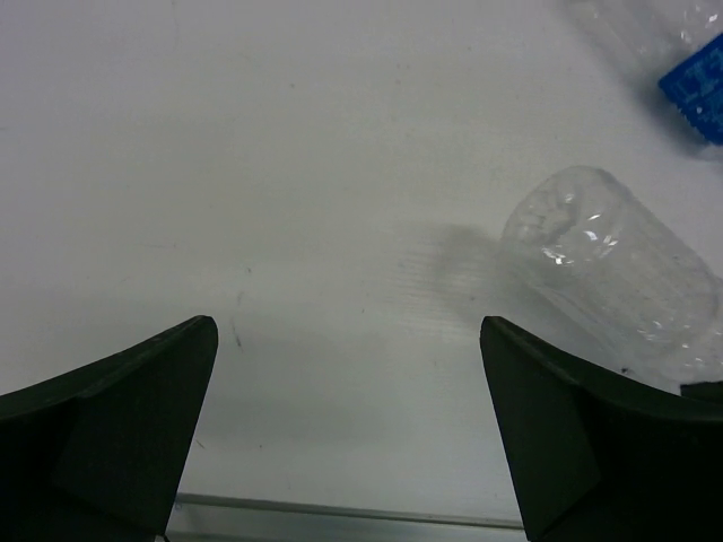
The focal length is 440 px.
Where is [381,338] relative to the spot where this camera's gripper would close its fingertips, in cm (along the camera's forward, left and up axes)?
(18.6, -1.8, -3.0)

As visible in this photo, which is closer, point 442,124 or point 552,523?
point 552,523

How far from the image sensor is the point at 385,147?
35.1cm

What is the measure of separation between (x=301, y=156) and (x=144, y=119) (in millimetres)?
132

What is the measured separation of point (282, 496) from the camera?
0.32 meters

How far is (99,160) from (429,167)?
26.3 cm

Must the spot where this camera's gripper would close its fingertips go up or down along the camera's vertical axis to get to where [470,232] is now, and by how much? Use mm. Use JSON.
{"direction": "up", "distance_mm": 52}

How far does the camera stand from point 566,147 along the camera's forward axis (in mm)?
351

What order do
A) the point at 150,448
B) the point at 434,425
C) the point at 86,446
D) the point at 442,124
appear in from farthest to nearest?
the point at 442,124 > the point at 434,425 > the point at 150,448 > the point at 86,446

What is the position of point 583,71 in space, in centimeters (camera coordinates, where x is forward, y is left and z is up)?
(35.8, -18.0, 16.9)

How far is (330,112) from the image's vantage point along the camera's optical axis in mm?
354

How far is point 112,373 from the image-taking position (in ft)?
0.31

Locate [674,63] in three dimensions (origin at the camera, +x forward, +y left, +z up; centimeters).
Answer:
(35.9, -25.5, 17.5)

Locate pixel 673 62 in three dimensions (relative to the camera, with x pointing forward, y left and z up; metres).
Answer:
(0.359, -0.254, 0.176)

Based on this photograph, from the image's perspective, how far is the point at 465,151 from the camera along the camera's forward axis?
0.35 meters

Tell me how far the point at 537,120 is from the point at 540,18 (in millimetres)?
90

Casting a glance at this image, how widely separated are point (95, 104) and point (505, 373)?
0.38 metres

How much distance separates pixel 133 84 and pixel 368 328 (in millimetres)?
275

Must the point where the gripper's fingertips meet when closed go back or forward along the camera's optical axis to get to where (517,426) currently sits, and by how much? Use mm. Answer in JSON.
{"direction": "back", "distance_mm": 34}

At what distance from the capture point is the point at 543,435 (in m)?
0.10

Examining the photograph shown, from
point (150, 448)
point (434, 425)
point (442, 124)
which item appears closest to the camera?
point (150, 448)

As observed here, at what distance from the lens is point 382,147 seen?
35.1 centimetres

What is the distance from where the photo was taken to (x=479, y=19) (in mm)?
363

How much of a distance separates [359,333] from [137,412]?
9.52 inches

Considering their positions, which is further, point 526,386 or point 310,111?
point 310,111

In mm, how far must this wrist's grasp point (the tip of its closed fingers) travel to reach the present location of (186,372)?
52
